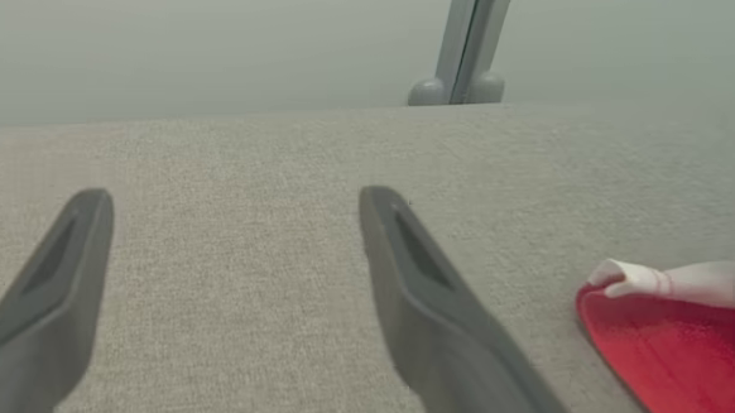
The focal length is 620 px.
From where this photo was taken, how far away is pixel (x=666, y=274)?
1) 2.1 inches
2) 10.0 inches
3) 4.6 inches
2) 10.0 inches
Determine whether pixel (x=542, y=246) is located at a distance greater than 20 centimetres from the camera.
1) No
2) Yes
2) Yes
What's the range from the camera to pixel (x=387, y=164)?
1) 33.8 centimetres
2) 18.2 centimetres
1) 33.8 centimetres
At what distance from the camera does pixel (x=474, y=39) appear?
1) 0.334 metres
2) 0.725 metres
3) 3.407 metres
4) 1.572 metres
2) 0.725 metres
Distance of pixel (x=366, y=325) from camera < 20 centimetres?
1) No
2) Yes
1) No
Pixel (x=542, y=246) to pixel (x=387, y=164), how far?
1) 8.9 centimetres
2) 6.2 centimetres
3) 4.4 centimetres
1) 8.9 centimetres
